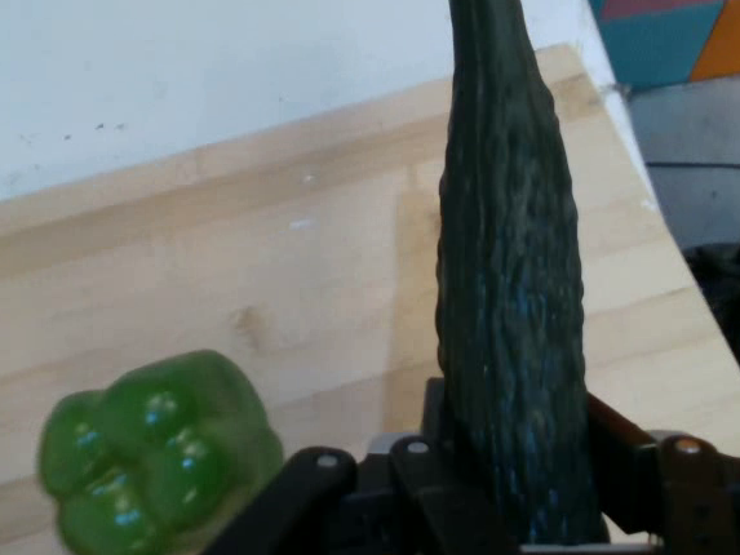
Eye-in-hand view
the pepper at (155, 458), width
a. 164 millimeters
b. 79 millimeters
b
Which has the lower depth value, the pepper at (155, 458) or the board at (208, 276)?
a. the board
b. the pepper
b
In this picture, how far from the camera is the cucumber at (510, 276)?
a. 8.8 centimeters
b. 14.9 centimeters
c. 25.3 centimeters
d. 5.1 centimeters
b
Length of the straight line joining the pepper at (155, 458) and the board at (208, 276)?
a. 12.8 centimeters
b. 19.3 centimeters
a
